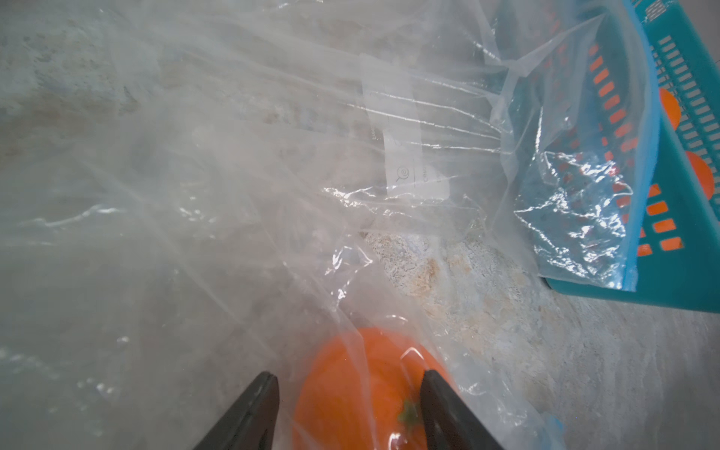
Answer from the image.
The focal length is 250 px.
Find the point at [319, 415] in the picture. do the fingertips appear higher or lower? higher
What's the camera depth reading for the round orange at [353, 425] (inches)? approx. 3.4 inches
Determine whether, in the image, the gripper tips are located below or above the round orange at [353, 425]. above
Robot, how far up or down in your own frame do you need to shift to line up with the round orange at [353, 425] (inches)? down by 0.3 inches
